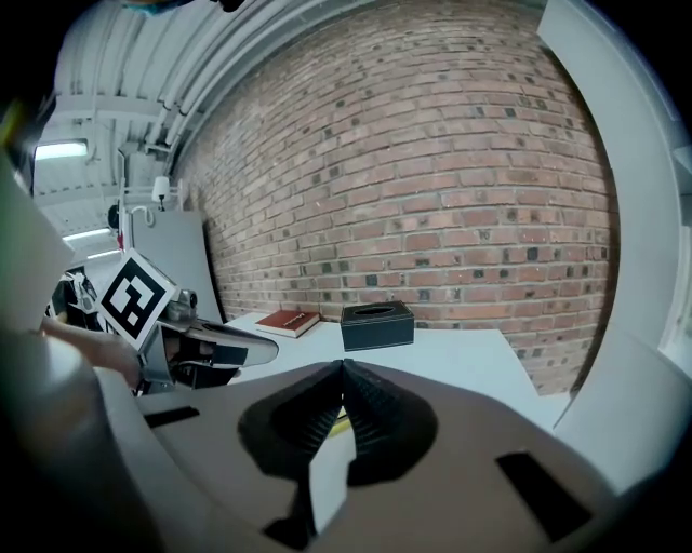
> closer one? the point at (325, 417) / the point at (224, 305)
A. the point at (325, 417) B. the point at (224, 305)
A
> What is the depth value of the point at (340, 150)?
A. 40.9 inches B. 85.1 inches C. 9.5 inches D. 19.7 inches
D
> Looking at this photo, what's the depth of the point at (273, 324)?
A. 24.3 inches B. 51.0 inches C. 11.6 inches D. 107.1 inches
A
> Depth reading at the point at (200, 294)?
A. 217.0 inches B. 119.2 inches C. 35.9 inches D. 65.4 inches
C
> What is the direct line distance between the point at (255, 176) and the point at (320, 320)?
A. 63.5 inches B. 30.8 inches
B
> Guess how far the point at (255, 176) is from the lens.
A. 7.4 inches B. 14.2 inches C. 3.9 inches D. 27.2 inches
D
> What distance is the point at (320, 320) from the camera at?
A. 27.4 inches B. 15.4 inches
A
